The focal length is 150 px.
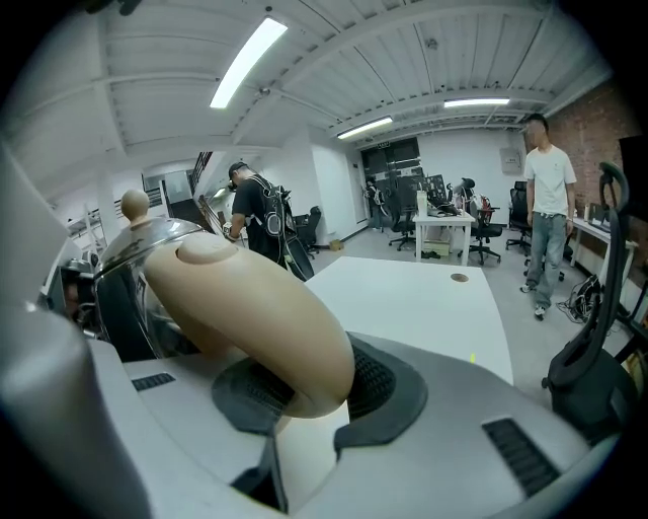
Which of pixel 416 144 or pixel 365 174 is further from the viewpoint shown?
pixel 365 174

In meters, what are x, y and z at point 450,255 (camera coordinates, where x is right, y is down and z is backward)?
(2.062, -0.017, -2.058)

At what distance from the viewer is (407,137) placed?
3415 millimetres

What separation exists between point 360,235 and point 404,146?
9.981ft

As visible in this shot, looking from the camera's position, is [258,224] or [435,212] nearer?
[258,224]

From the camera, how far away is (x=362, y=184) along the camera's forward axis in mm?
4711

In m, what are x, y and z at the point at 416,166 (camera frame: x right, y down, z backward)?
(2.755, -2.640, -3.690)

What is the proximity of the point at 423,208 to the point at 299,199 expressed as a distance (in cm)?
283.1

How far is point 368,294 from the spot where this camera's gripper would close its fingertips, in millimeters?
377

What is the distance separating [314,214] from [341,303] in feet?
9.895

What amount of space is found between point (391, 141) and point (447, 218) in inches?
157.82

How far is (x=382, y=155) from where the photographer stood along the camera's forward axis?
412.6 centimetres

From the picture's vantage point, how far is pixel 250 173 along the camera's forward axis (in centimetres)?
116.2

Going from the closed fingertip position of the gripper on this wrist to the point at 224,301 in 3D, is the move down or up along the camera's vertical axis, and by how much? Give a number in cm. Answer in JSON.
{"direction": "up", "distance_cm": 3.1}

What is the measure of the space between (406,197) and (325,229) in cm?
290.7

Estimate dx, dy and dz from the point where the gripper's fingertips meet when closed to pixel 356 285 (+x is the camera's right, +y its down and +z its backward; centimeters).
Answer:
(12.4, 4.4, -40.3)

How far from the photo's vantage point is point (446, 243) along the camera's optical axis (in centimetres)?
201.6

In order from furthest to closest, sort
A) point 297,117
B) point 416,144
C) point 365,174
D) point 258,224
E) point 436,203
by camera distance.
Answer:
point 365,174 > point 416,144 > point 297,117 > point 436,203 > point 258,224

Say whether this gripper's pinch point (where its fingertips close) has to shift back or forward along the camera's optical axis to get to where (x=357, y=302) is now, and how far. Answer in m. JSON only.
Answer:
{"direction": "forward", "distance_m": 0.316}

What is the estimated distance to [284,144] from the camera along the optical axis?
322.2 cm

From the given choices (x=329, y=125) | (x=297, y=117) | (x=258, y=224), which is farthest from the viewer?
(x=329, y=125)

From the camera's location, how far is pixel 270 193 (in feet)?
3.797

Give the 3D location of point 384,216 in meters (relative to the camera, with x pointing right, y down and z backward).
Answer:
(1.817, -1.193, -4.246)

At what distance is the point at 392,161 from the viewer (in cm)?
403.3

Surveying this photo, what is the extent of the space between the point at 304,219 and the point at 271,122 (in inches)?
86.11

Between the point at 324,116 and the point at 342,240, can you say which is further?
the point at 342,240

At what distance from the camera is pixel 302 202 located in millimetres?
3511
